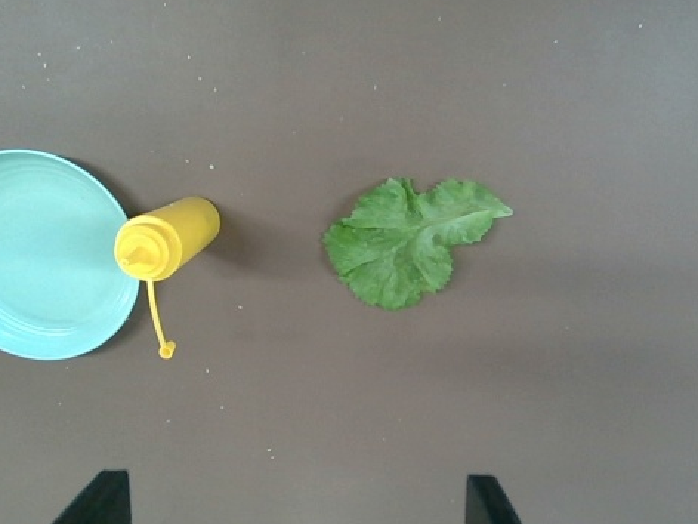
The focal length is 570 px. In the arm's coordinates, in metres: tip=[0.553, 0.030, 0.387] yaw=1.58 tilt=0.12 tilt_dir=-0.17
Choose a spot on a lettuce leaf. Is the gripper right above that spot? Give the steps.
Lettuce leaf: pixel (388, 250)
Going straight down, the gripper lands at: (333, 250)
Offset right in the picture ≈ 0.051 m
Offset up in the picture ≈ -0.001 m
Picture right, in the arm's axes = (cos(yaw), sin(yaw)) = (cos(1.58), sin(1.58)) = (-0.009, 1.000)
Picture up, in the arm's axes = (-sin(yaw), cos(yaw)) = (-1.000, -0.009)
Move = offset right * picture right + offset up * picture up = 0.051 * (-0.009, 1.000) + (-0.001) * (-1.000, -0.009) = (0.001, 0.051) m
Target = tip + move = (0.553, 0.030) + (0.001, 0.051) = (0.554, 0.081) m
Distance to move = sqrt(0.001^2 + 0.051^2) = 0.051 m
Lined up (within 0.02 m)? 0.051 >= 0.02, so no
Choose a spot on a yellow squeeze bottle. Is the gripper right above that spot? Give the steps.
Yellow squeeze bottle: pixel (157, 240)
Going straight down, the gripper lands at: (333, 250)
Offset right in the picture ≈ -0.116 m
Offset up in the picture ≈ 0.033 m
Picture right, in the arm's axes = (cos(yaw), sin(yaw)) = (cos(1.58), sin(1.58)) = (-0.009, 1.000)
Picture up, in the arm's axes = (-sin(yaw), cos(yaw)) = (-1.000, -0.009)
Move = offset right * picture right + offset up * picture up = -0.116 * (-0.009, 1.000) + 0.033 * (-1.000, -0.009) = (-0.032, -0.116) m
Target = tip + move = (0.553, 0.030) + (-0.032, -0.116) = (0.521, -0.086) m
Distance to move = sqrt((-0.032)^2 + (-0.116)^2) = 0.120 m
Lined up (within 0.02 m)? 0.120 >= 0.02, so no
